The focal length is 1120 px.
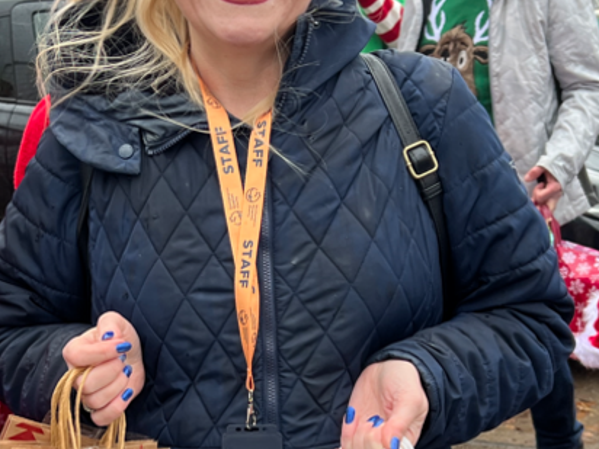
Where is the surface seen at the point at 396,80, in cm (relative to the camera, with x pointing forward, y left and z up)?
(166, -14, 21)

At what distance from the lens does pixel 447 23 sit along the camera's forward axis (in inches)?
153

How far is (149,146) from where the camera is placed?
5.14ft

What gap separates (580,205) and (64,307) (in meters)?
2.70

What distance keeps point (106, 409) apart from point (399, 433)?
1.26 feet

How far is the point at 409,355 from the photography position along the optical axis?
1.50 metres

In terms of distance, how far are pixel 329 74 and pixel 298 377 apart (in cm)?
43

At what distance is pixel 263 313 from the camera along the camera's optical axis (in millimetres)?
1527

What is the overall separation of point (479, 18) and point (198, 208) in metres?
2.48

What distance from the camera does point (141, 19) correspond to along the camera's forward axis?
1.66 meters

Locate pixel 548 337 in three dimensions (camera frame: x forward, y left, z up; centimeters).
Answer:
(166, -36, -16)

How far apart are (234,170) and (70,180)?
0.85 feet

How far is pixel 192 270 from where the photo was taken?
1.53 m

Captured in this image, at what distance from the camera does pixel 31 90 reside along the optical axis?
230 inches

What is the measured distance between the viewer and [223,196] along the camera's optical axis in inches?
60.7

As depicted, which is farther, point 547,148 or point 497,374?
point 547,148

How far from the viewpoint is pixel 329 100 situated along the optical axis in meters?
1.59

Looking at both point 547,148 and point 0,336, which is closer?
point 0,336

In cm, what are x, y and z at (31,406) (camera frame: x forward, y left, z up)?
(154, 38, -26)

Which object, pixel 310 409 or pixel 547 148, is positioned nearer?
pixel 310 409

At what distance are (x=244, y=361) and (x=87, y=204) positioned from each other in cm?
33
